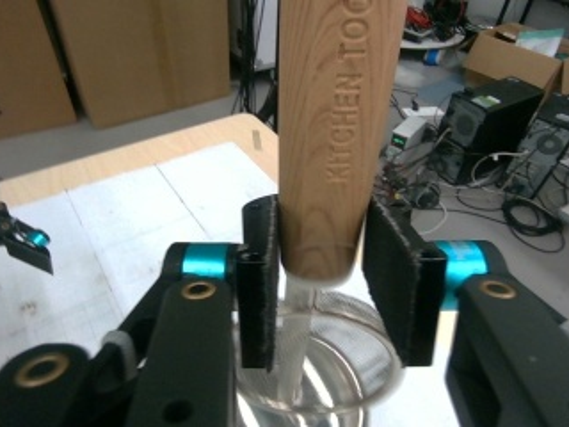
### What is the depth value of the spot at pixel [187, 114]? Report lengths in cm.
199.8 cm from the camera.

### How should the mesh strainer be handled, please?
Please hold it firmly by its rim or handle and avoid pressing on the fine mesh, which could dent.

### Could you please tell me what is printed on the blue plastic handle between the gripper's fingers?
The handle is brown and wooden; it reads "KITCHEN TOO".

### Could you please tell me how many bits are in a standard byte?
Eight bits.

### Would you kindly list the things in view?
I can see black gripper fingers with teal bands, a wooden-handled kitchen tool, a metal mesh strainer, a table with a white covering, cardboard boxes, cables and black electronic equipment.

### Estimate the camera's range to the spot at pixel [146, 86]. Report lengths in cm.
185.3 cm from the camera.

### Check: the wooden handle at [338, 116] nearer than 10 cm to camera?
Yes

